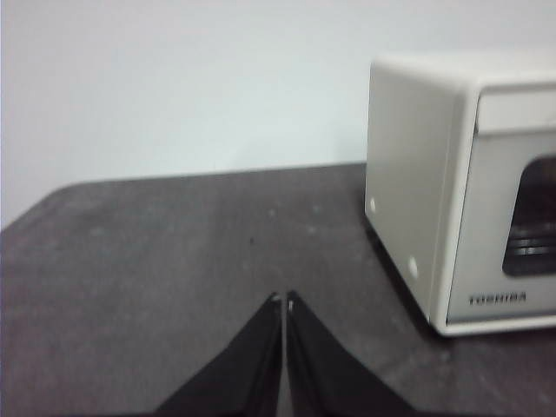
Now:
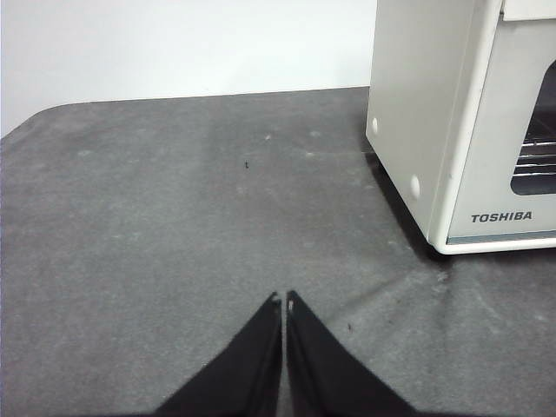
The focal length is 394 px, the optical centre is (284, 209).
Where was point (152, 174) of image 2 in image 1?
[161, 251]
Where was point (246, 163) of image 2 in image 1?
[251, 240]
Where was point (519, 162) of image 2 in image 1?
[507, 248]
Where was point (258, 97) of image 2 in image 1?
[262, 173]
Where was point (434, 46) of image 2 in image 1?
[421, 144]
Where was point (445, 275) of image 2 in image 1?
[448, 356]
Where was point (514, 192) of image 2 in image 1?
[508, 274]
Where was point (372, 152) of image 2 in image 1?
[371, 228]
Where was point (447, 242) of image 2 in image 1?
[447, 324]
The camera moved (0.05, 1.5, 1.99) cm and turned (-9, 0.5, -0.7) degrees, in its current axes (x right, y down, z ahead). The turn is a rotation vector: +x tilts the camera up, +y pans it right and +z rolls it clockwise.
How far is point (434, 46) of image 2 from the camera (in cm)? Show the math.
Match in image 1: (421, 144)
Lens distortion: small
With the camera's turn undone = (421, 144) rotated by (9, -0.5, 0.7) degrees = (424, 80)
Disparity in y = 80 - 46 = 34 px
Pixels from centre = 80 - 209 = -129 px
Depth = (focal length * move down - pixels from centre * move ahead) / disparity = (394 * 1.5 - (-129) * 1.99) / 34 = (591 - (-256.71)) / 34 = 847.71 / 34 = 24.9 cm
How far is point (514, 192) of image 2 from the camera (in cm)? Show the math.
Match in image 1: (508, 274)
Lens distortion: small
With the camera's turn undone = (508, 274) rotated by (9, -0.5, 0.7) degrees = (500, 214)
Disparity in y = 214 - 192 = 22 px
Pixels from centre = 214 - 209 = 5 px
Depth = (focal length * move down - pixels from centre * move ahead) / disparity = (394 * 1.5 - 5 * 1.99) / 22 = (591 - 9.95) / 22 = 581.05 / 22 = 26.4 cm
